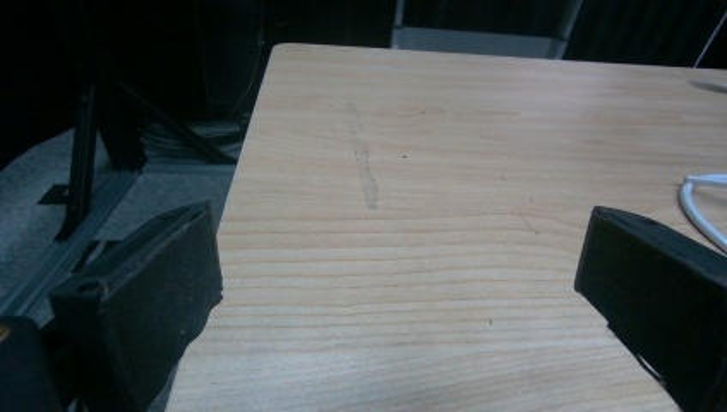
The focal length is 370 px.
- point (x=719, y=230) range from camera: 8.6 inches
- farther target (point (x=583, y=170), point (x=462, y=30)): Point (x=462, y=30)
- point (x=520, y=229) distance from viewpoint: 8.0 inches
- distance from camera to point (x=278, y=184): 8.6 inches
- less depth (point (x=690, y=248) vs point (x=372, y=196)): Point (x=690, y=248)
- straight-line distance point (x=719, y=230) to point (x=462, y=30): 65.4 inches
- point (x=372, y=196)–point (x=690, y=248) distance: 6.2 inches
